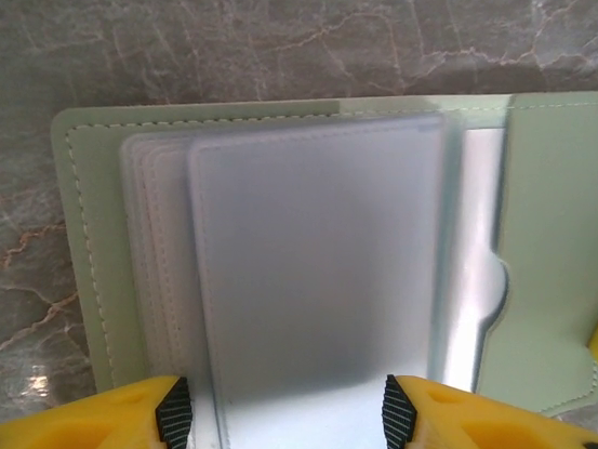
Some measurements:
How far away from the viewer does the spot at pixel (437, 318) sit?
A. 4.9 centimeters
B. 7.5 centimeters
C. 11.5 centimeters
C

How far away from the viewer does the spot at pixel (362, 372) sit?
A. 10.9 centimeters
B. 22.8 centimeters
A

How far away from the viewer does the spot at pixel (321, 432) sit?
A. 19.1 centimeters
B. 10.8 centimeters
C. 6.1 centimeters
B

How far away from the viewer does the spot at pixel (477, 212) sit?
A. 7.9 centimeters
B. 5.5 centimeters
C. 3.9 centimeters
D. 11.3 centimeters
D

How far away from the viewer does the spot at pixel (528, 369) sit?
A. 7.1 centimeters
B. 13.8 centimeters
B

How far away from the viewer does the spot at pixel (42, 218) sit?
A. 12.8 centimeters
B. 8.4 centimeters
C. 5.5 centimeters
B

